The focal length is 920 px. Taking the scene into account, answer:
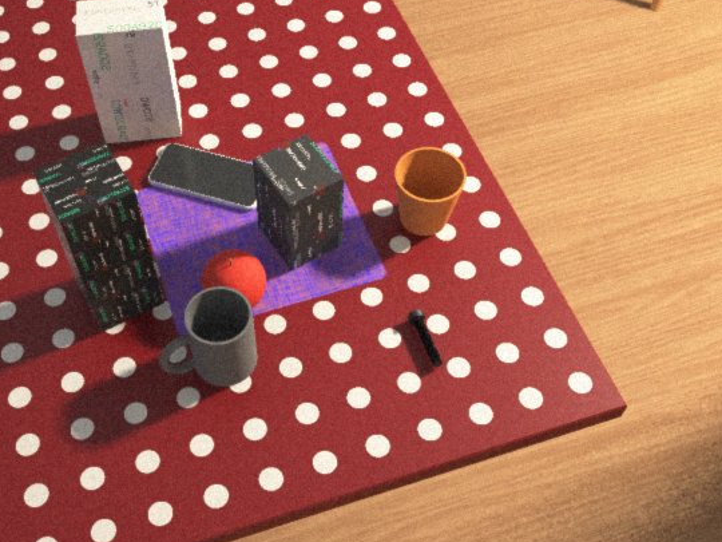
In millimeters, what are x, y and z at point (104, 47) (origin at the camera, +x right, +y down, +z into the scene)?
(-296, -259, 1043)

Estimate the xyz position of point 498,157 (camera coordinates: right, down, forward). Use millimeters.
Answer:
(314, -261, 2141)

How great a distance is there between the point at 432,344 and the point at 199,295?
26.0 centimetres

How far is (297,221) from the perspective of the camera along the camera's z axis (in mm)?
1001

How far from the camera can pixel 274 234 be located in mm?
1062

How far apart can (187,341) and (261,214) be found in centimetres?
21.0

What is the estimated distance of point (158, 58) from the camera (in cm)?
106.9

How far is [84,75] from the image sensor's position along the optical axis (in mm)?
1241

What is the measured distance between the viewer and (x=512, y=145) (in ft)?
7.097

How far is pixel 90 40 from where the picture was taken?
1.031m

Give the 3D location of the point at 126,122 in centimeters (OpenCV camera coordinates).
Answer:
(-29.8, -18.9, 114.6)

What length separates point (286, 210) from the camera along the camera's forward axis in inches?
38.67

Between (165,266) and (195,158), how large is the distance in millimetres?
163

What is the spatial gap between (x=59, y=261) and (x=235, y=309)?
0.815 ft

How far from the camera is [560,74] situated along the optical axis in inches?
90.50

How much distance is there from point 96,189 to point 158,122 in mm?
305

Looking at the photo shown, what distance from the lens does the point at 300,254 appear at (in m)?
1.056
